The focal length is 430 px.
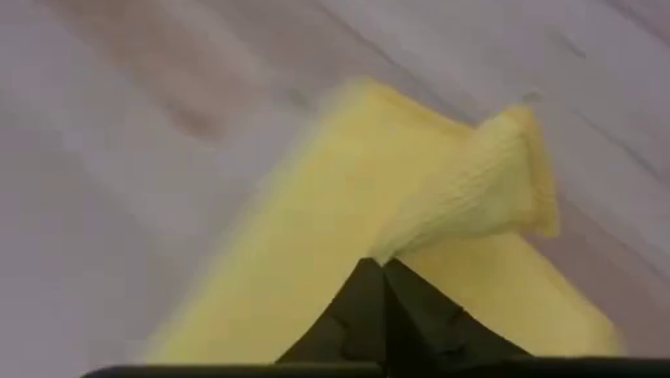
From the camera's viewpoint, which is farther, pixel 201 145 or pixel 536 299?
pixel 201 145

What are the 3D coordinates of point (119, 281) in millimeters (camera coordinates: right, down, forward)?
(-89, 38, 174)

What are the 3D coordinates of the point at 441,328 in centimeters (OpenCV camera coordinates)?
(1.7, 2.2, 6.7)

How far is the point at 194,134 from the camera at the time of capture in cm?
18.0

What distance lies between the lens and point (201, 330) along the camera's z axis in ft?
0.551

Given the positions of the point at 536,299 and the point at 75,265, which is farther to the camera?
the point at 75,265

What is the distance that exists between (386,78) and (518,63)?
0.054 meters

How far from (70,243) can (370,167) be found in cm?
12.9

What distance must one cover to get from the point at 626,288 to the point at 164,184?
18.7cm

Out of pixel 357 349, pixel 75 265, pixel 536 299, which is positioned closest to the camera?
pixel 357 349

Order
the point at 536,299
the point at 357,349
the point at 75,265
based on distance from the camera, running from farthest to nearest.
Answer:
the point at 75,265, the point at 536,299, the point at 357,349

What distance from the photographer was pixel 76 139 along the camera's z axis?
0.602 feet

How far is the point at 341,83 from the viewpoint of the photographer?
0.178 metres

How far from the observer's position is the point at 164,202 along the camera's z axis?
0.581ft

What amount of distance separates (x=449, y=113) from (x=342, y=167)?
1.90 inches

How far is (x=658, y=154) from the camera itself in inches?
6.48

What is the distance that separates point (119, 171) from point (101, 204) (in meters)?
0.016

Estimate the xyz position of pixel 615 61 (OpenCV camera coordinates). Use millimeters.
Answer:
(113, -51, 171)

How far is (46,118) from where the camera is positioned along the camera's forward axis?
0.186 metres

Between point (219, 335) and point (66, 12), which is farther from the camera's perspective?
point (66, 12)

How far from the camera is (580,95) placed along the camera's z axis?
170 millimetres

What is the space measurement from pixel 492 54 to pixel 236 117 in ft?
0.357

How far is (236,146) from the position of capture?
178mm
